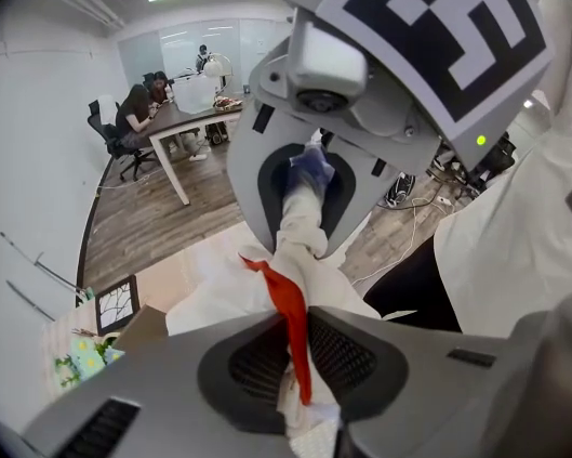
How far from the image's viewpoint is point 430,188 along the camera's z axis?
5.633 ft

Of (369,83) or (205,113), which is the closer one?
(369,83)

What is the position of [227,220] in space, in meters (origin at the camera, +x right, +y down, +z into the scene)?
(-0.500, -0.074, 1.361)

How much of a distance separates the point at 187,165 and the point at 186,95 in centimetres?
100.5

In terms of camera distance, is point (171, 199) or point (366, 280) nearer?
point (366, 280)

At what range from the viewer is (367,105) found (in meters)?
0.067

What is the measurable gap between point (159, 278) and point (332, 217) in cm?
43.2

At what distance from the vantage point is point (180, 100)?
1.014m

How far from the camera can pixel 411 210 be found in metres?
1.487

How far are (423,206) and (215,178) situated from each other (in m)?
2.392

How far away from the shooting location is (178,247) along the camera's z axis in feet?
3.983

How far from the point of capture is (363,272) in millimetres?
1142

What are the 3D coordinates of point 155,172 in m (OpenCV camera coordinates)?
(-1.751, -0.740, 1.804)

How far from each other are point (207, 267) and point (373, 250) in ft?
4.178

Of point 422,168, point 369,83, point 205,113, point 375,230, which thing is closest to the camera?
point 369,83

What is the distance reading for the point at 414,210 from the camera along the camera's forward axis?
148.8 centimetres

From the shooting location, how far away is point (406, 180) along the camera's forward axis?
1.321m

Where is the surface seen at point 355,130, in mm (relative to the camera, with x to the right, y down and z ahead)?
(39, -57, 81)

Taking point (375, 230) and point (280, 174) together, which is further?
point (375, 230)

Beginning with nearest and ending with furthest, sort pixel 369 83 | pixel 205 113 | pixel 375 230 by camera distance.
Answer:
pixel 369 83, pixel 205 113, pixel 375 230

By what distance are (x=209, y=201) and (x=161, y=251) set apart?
2.019 ft

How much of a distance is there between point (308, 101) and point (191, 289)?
395 millimetres

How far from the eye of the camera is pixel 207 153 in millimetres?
1988
